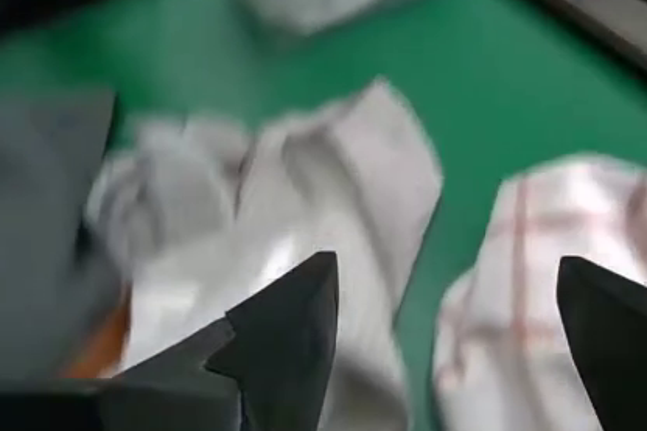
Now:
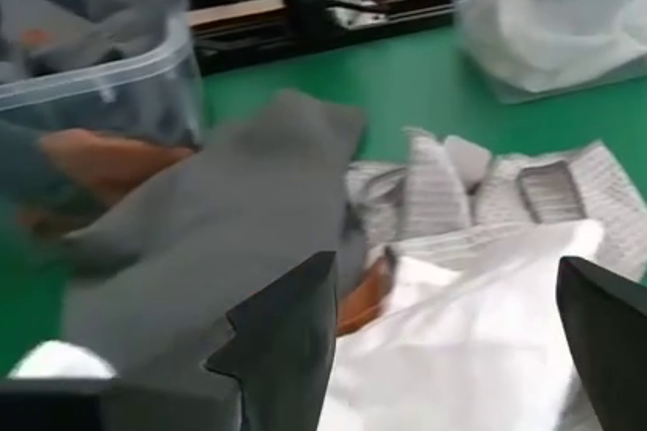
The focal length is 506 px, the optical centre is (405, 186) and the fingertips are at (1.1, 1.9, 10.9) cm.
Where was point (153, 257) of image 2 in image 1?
out of view
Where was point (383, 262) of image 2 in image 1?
[134, 286]
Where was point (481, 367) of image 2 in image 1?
out of view
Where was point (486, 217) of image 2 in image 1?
[249, 203]
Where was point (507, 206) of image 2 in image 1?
[274, 184]
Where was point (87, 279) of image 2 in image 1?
out of view
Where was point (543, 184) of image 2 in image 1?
[312, 148]
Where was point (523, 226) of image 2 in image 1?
[289, 206]
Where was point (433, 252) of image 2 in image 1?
[184, 265]
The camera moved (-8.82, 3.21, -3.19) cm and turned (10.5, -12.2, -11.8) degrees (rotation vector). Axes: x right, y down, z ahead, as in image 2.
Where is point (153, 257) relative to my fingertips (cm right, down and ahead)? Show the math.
Same point in image 1: out of view, so can't triangulate
Depth ≈ 27.7 cm
Right of the camera ≈ -14.0 cm
Down from the camera ≈ 3.9 cm
Offset = (right, down, depth) - fingertips = (-14.0, 3.9, 27.7) - (1.1, 1.9, 10.9) = (-15.1, 2.0, 16.8) cm
Is that point where the fingertips would close? no
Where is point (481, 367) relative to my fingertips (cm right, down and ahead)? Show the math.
Same point in image 1: out of view, so can't triangulate
Depth ≈ 17.9 cm
Right of the camera = (x - centre x) · depth / focal length = (481 - 405) · 17.9 / 506 = 2.7 cm
Down from the camera = (y - centre y) · depth / focal length = (367 - 186) · 17.9 / 506 = 6.4 cm
Offset = (right, down, depth) - fingertips = (2.7, 6.4, 17.9) - (1.1, 1.9, 10.9) = (1.6, 4.5, 7.0) cm
Is that point where the fingertips would close? no
